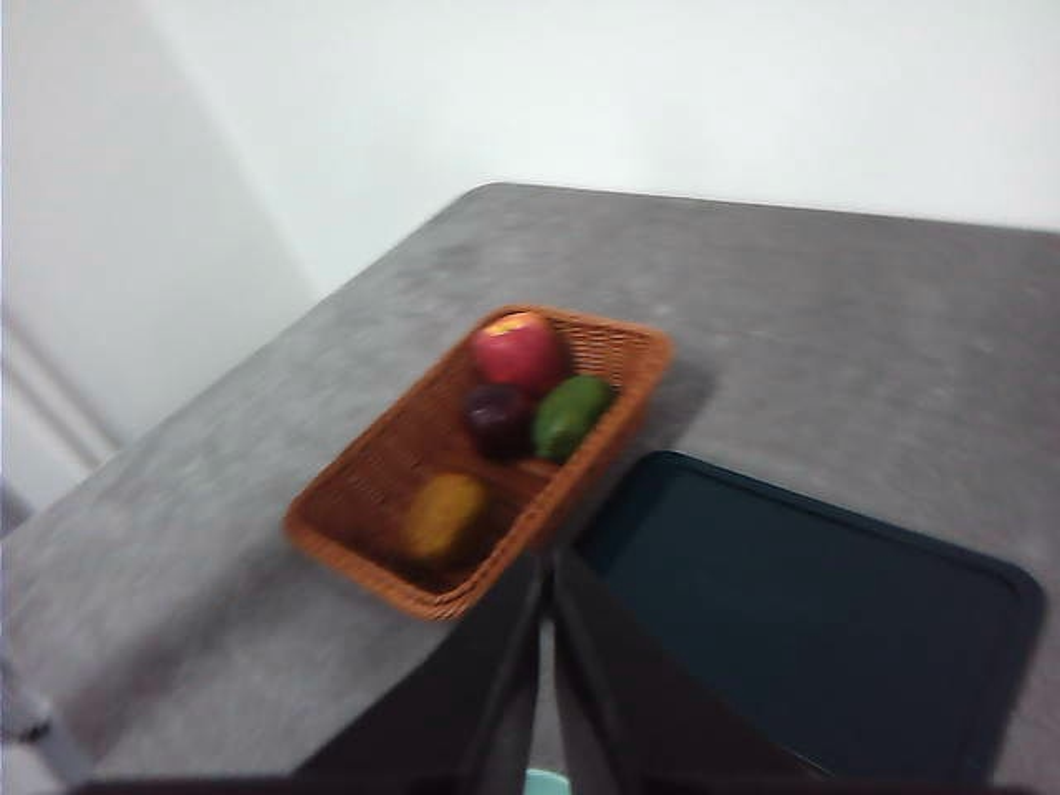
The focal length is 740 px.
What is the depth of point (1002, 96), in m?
0.613
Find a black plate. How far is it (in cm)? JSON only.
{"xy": [870, 641], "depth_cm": 42.4}
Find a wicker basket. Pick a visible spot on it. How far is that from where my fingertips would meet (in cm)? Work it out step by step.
Where the fingertips would meet: at (549, 574), depth ≈ 12.3 cm
Wicker basket: at (348, 517), depth ≈ 57.8 cm
Forward = object depth − fingertip depth = 57.8 − 12.3 = 45.5 cm
Right of the fingertips ≈ -15.1 cm
Down from the fingertips ≈ 6.5 cm
Total distance = √(forward² + right² + down²) = √(45.5² + (-15.1)² + 6.5²) = 48.4 cm
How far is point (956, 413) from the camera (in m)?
0.533
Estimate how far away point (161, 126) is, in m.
1.317
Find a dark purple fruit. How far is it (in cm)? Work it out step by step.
Position in the image: (499, 413)
Edge pixels: (499, 385), (499, 457)
Size in the image = 457 − 385 = 72 px
Physical size ≈ 5.7 cm
Distance = focal length × physical size / size in the image = 740 × 5.7 / 72 = 58.6 cm
